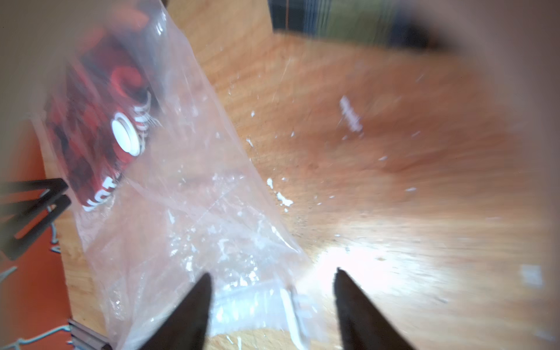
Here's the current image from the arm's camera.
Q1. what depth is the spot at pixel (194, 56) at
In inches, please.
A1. 9.1in

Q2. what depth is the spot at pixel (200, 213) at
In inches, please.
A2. 9.8in

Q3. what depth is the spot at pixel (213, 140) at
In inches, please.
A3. 9.0in

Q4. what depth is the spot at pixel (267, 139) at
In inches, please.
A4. 7.7in

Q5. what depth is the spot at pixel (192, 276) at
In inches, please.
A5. 10.5in

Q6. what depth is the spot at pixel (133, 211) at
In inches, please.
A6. 12.6in

